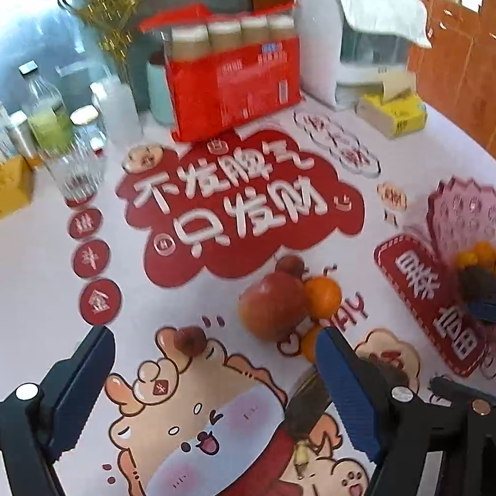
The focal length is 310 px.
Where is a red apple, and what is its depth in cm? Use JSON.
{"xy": [269, 305], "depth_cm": 25.9}
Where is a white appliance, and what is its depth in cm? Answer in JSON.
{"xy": [356, 38], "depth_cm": 42.2}
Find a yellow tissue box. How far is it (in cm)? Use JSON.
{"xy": [395, 114], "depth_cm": 46.0}
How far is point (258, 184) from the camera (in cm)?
43.0
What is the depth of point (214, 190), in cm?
42.9
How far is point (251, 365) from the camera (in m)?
0.283
